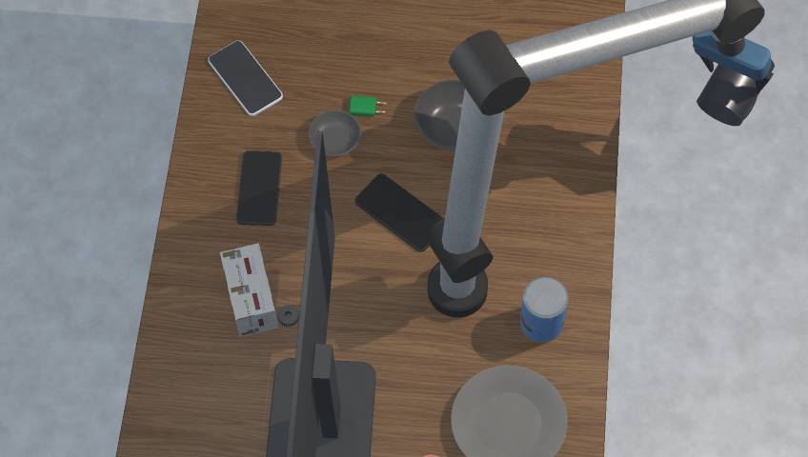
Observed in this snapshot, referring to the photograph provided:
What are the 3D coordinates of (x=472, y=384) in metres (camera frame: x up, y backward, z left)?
(-0.258, -2.747, -0.113)

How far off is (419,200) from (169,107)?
124.7 centimetres

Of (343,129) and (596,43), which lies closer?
(596,43)

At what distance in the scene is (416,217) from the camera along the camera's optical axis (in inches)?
114.10

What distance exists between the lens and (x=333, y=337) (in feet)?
9.215

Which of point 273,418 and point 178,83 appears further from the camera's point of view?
point 178,83

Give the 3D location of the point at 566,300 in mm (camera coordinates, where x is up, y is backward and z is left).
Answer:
(-118, -2715, -266)

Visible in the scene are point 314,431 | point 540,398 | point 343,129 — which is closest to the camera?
point 314,431

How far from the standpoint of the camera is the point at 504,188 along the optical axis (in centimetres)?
293.1

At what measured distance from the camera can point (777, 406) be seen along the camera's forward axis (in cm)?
362.9

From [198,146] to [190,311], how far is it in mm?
324

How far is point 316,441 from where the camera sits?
2.623m

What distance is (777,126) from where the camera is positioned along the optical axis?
3.940 metres

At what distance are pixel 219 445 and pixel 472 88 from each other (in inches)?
33.12

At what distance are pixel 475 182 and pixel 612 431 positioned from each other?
131.5 cm

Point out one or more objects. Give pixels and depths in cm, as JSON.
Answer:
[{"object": "box", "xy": [249, 289], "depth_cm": 276.7}, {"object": "charger", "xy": [364, 106], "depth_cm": 298.9}]

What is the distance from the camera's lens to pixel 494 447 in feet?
8.906

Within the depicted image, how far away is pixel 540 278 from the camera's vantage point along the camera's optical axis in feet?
8.963
